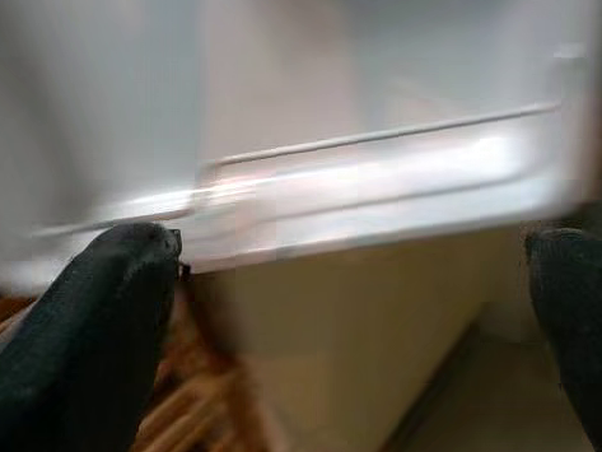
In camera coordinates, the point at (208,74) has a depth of 28.5 cm.
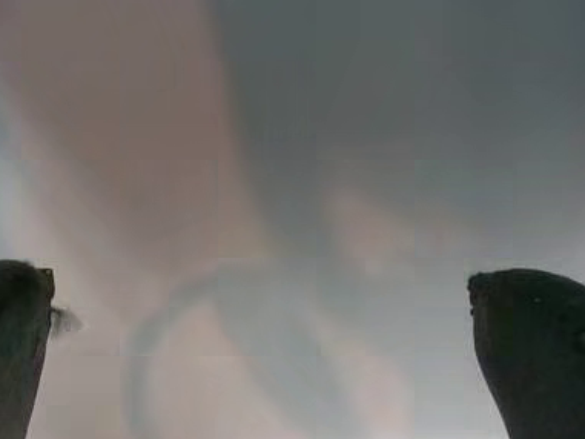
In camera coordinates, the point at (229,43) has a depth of 13.3 cm.
